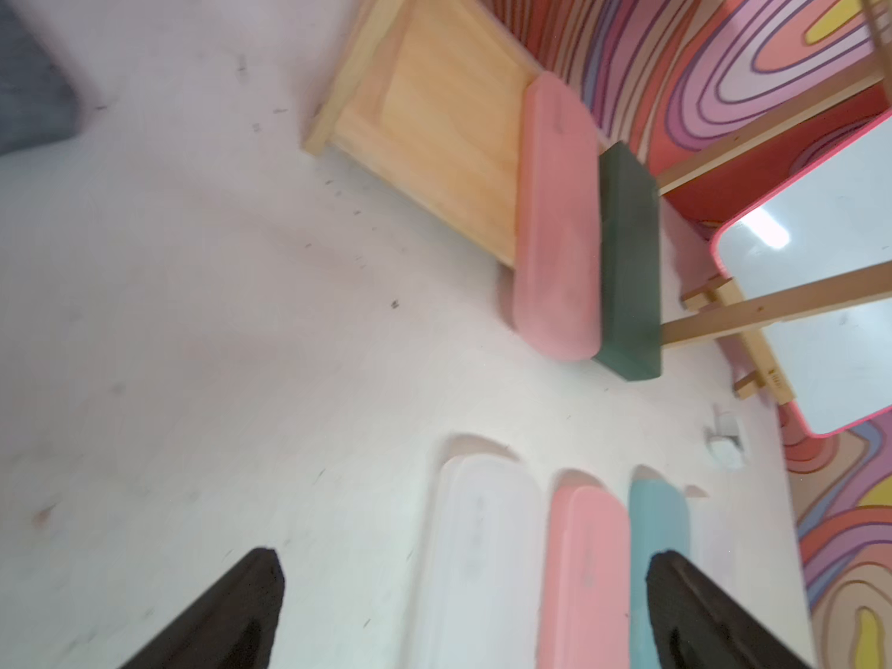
[request] to reach the pink case at (559, 198) the gripper should move how much each direction in its frame
Give it in centimeters.
[reply] right: 6.5 cm, up: 5.0 cm and forward: 24.0 cm
[request] Please report the distance between the fingertips and the dark green case at (630, 193). Give it in centimeters.
[reply] 33.8 cm
